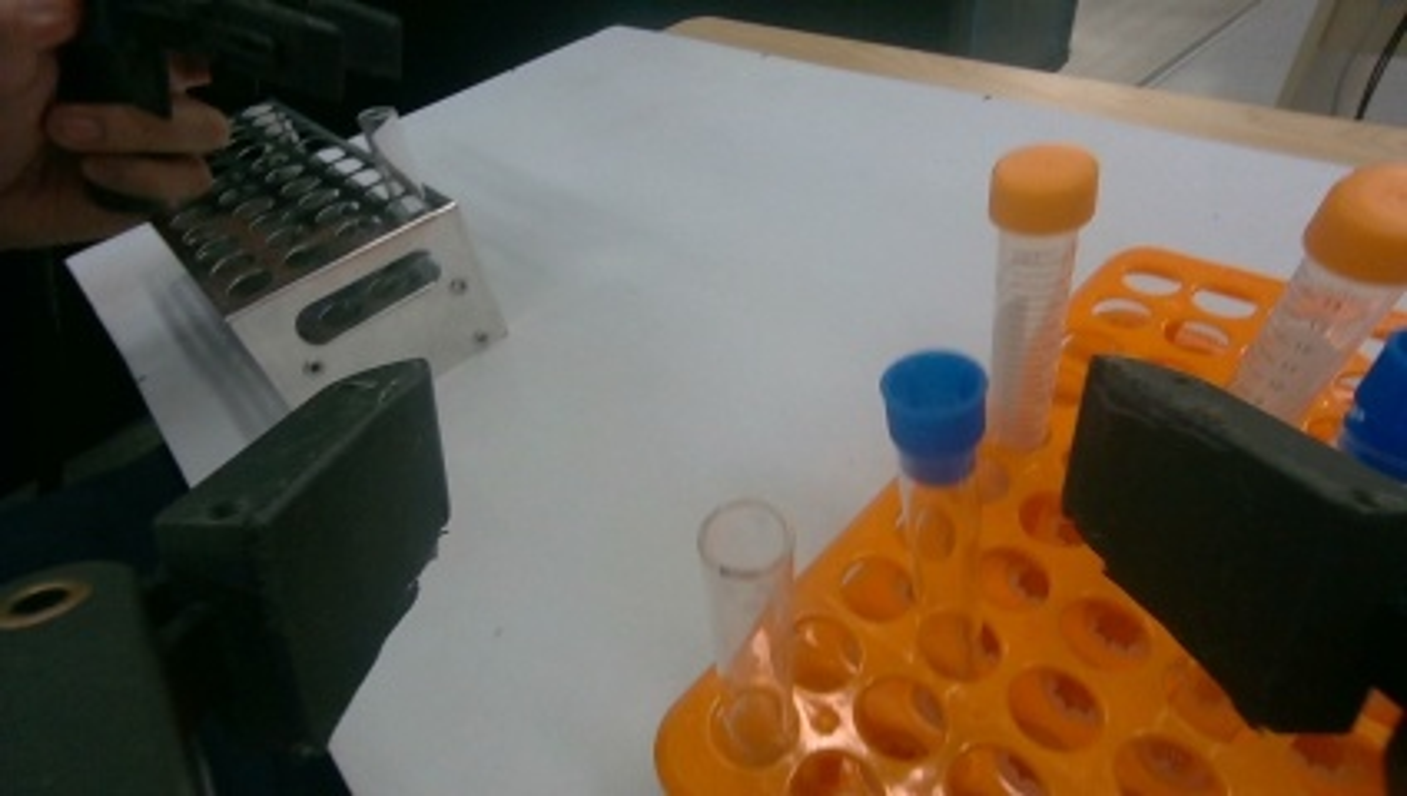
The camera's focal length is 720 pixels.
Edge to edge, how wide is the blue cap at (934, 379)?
That'd be about 15 mm.
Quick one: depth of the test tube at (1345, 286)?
Close to 132 mm.
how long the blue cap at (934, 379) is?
Roughly 22 mm at its longest.
